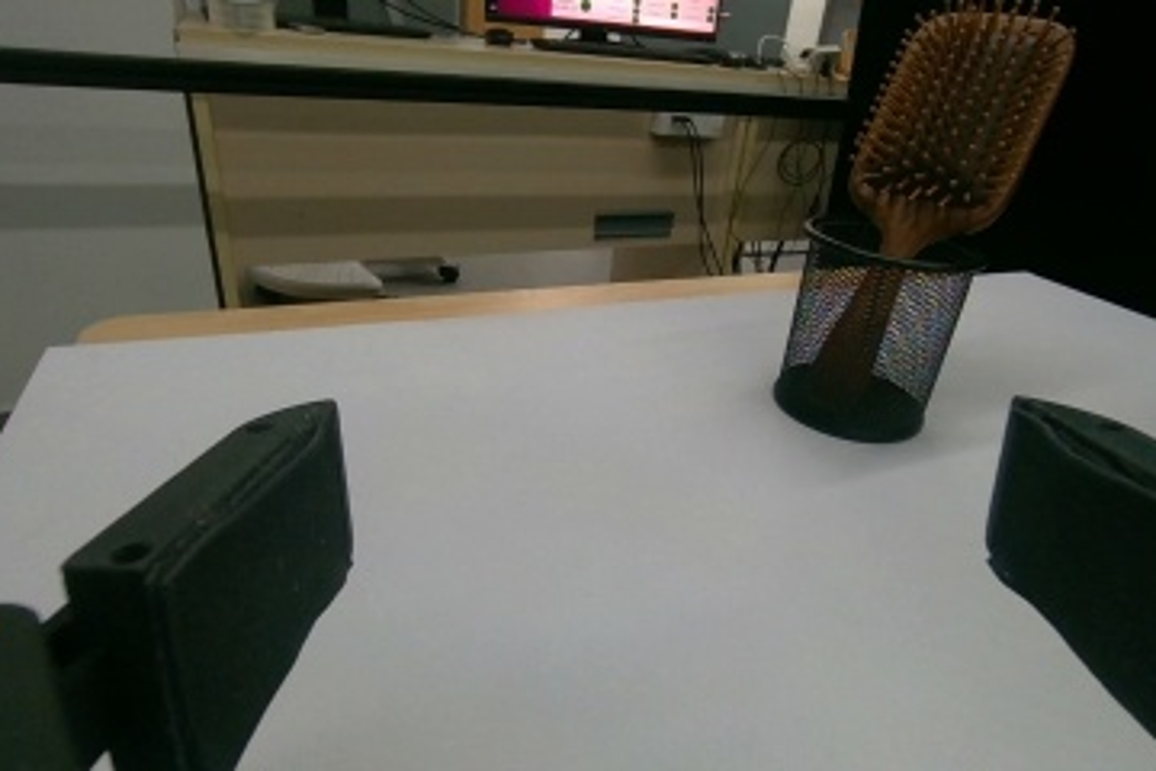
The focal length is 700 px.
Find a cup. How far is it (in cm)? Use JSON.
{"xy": [878, 303], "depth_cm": 33.4}
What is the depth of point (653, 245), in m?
1.73
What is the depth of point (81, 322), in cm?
124.1
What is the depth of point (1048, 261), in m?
1.07
